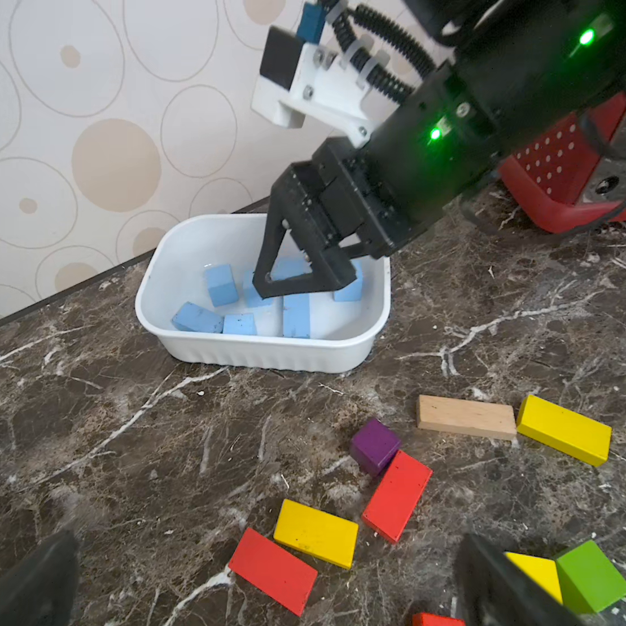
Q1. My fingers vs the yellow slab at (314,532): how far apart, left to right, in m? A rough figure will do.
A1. Right: 0.04 metres.

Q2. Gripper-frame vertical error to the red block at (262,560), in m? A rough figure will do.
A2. Down: 0.18 metres.

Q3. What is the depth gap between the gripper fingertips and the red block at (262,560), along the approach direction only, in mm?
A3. Around 118 millimetres.

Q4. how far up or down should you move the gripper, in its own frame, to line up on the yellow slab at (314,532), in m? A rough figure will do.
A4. Down: 0.17 metres.

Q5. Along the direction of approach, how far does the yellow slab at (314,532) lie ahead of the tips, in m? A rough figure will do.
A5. Around 0.13 metres.

